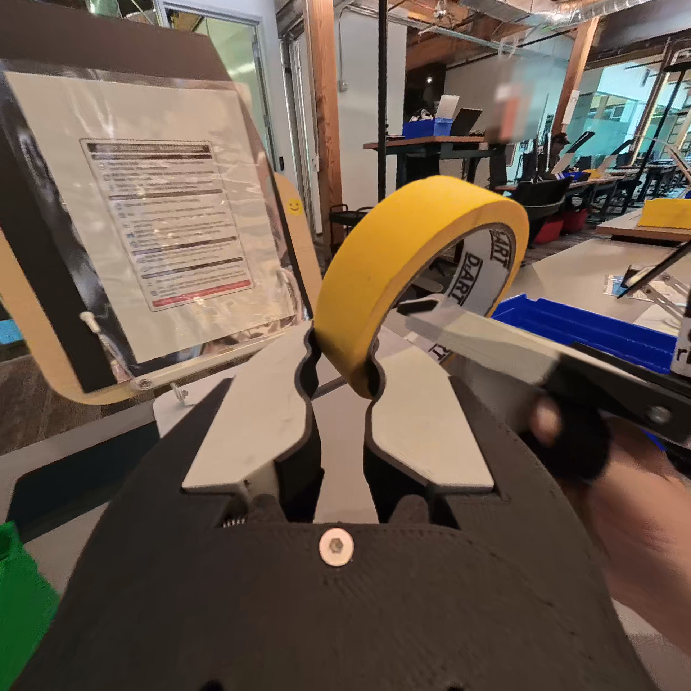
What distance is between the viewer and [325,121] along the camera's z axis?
8.379ft

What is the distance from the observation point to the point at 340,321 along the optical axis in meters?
0.102

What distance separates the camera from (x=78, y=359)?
305mm

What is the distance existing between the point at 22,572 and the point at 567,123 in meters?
7.156

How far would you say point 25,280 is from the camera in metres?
0.281

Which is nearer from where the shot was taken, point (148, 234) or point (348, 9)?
point (148, 234)

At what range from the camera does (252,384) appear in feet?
0.296

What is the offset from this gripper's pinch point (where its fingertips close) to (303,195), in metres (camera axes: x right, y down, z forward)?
(-0.673, -2.376, 4.479)

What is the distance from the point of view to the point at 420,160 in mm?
2611

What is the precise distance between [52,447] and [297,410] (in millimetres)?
562

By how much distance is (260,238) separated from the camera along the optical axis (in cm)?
39.8

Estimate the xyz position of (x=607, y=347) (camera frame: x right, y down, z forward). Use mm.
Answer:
(458, 3, 507)

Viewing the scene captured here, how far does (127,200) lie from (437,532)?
411 mm

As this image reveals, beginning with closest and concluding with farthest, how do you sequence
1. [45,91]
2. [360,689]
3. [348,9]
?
[360,689] → [45,91] → [348,9]

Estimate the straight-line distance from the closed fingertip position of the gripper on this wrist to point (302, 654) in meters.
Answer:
0.116

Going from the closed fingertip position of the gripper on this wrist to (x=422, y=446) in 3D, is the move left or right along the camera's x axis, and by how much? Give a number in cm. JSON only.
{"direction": "right", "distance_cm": 2.0}

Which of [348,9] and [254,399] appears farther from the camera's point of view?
[348,9]

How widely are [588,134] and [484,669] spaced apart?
16.372 feet

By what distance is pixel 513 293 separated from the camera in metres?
0.950

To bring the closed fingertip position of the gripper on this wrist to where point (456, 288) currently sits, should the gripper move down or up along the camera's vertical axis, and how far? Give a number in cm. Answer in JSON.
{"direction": "up", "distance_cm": 2.5}

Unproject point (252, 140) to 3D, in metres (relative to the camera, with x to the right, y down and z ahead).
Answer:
(-0.119, -0.263, 0.371)

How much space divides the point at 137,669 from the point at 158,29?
60.3 centimetres

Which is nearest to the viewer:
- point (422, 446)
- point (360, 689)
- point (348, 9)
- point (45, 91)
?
point (360, 689)

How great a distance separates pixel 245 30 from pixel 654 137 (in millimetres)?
5538

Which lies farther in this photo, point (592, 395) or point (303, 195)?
point (303, 195)

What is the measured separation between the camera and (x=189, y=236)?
0.350 m

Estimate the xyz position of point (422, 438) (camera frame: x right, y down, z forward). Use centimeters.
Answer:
(2.0, 2.4, 7.4)
